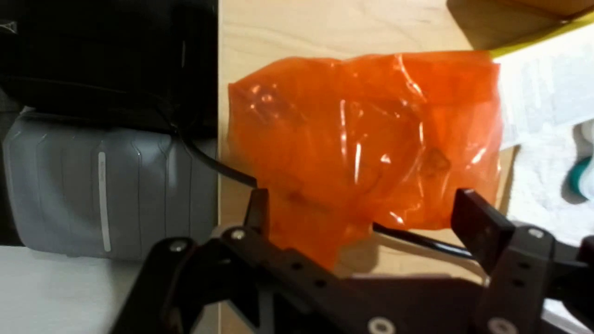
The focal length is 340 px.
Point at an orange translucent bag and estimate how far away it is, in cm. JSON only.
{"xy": [365, 132], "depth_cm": 17.1}
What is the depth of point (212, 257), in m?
0.111
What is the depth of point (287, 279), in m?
0.086
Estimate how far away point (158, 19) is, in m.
0.668
